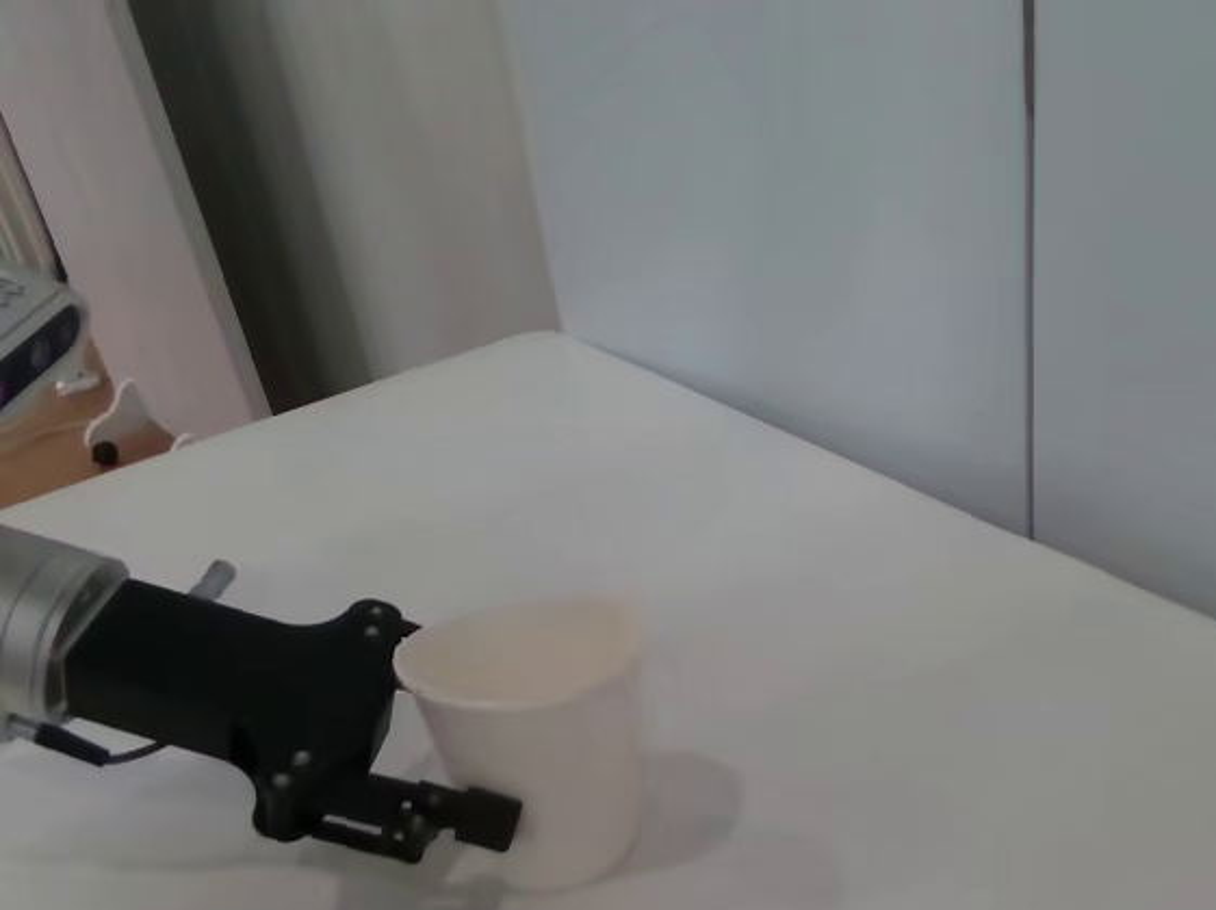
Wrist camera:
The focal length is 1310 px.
[request] From this photo, how wide is the white paper cup at (527, 742) in centimeters? Round it. Number only.
[reply] 6
